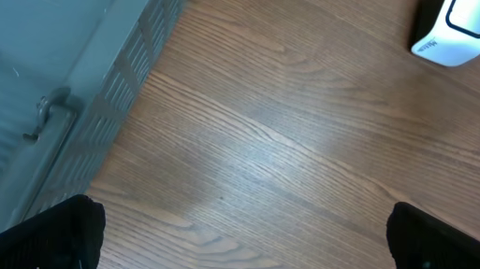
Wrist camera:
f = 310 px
Input: I want to touch the basket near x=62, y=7. How should I move, in my own frame?
A. 24.3cm right, 1.6cm up, 35.0cm forward B. 24.3cm left, 1.6cm up, 35.0cm forward
Output: B
